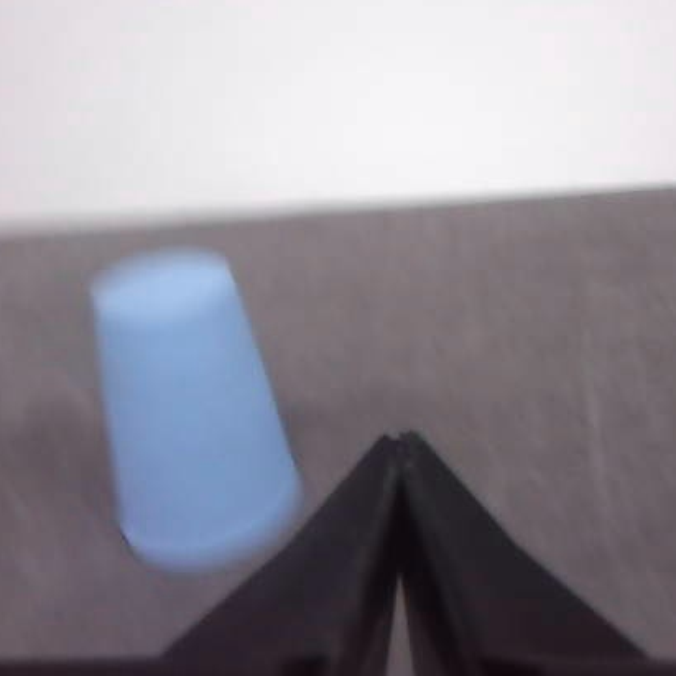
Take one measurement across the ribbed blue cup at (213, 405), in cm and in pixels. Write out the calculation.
Physical size ~ 7.0 cm
Edge pixels: (107, 419), (272, 398)
Size in pixels = sqrt((272 - 107)**2 + (419 - 398)**2) = 166 px
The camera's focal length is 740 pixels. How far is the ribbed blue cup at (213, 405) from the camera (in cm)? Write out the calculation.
Distance from the camera = focal length * physical size / size in pixels = 740 * 7.0 / 166 = 31.2 cm
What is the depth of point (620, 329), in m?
0.458
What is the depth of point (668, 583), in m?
0.282
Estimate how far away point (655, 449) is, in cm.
35.3
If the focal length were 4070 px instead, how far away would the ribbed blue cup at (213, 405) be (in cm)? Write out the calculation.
Distance from the camera = focal length * physical size / size in pixels = 4070 * 7.0 / 166 = 171.6 cm
